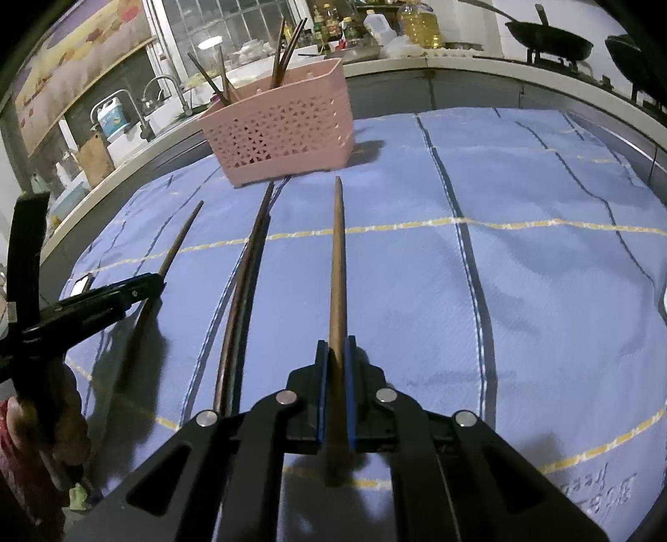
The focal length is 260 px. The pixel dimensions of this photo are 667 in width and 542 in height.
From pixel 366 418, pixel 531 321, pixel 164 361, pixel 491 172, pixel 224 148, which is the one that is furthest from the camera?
pixel 224 148

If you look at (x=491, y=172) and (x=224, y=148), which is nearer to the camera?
(x=491, y=172)

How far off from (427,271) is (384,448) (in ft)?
0.35

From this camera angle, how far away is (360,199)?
0.682 ft

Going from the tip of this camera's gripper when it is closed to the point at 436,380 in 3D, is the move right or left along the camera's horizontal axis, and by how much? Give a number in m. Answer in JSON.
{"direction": "right", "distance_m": 0.046}

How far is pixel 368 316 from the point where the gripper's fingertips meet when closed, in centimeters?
2.7

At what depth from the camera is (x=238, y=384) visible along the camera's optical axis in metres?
0.13

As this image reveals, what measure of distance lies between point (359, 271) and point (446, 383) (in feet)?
0.28

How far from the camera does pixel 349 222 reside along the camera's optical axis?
19.2cm

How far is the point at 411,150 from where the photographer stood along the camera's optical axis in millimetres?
253

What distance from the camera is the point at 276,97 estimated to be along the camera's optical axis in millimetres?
194

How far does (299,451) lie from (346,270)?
117mm

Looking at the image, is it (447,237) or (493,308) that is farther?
(447,237)

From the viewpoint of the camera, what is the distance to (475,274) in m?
0.14

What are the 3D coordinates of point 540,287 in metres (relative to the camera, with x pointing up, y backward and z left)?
(-0.001, -0.116, -0.120)

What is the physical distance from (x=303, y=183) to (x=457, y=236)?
16.7 centimetres

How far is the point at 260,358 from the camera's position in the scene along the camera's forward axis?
0.455ft

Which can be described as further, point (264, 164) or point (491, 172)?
point (264, 164)

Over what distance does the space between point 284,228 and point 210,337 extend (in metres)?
0.11

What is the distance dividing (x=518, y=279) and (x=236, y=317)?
0.18 m

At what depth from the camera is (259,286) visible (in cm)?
17.3

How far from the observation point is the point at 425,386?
0.351 ft

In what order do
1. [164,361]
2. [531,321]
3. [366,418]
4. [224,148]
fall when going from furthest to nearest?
1. [224,148]
2. [164,361]
3. [531,321]
4. [366,418]

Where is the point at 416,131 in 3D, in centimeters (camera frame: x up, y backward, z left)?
(21.4, -29.9, -11.2)

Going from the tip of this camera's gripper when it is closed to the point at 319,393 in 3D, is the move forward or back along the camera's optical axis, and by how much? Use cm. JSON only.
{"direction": "back", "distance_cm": 5.0}

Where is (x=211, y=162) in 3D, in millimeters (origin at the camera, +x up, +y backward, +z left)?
(241, -418, 244)

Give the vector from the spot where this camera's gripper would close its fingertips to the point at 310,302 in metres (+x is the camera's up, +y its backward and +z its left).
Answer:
(0.026, -0.025, 0.017)
